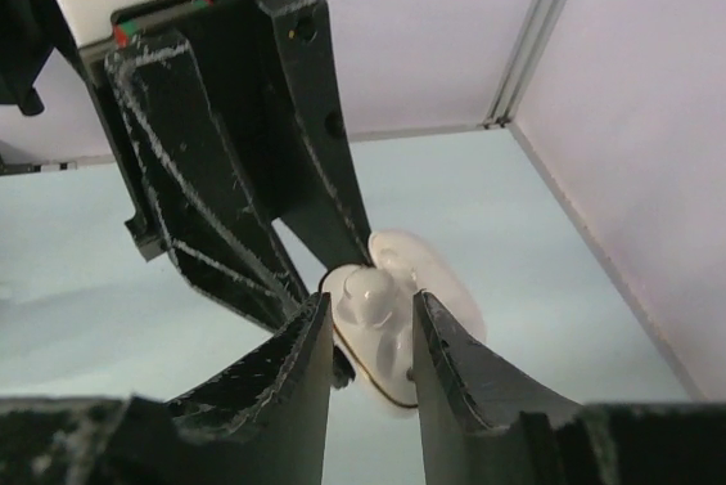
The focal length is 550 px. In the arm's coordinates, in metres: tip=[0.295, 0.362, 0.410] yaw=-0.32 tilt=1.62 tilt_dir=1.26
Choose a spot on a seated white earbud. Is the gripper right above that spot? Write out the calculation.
Seated white earbud: at (371, 292)
Going straight down, the gripper lands at: (357, 351)
Error right in the image ≈ 0.002 m
Error up in the image ≈ 0.015 m
Image right, in the arm's axes = (cos(yaw), sin(yaw)) = (cos(-0.32), sin(-0.32)) = (0.949, -0.315)
Image up, in the arm's axes = (-sin(yaw), cos(yaw)) = (0.315, 0.949)
Move = error right × image right + error up × image up = 0.002 × (0.949, -0.315) + 0.015 × (0.315, 0.949) = (0.007, 0.014) m
Target = tip + move = (0.295, 0.362) + (0.007, 0.014) = (0.302, 0.376) m
Distance to move = √(0.007² + 0.014²) = 0.016 m
Lined up (within 0.02 m)? 0.016 < 0.02, so yes
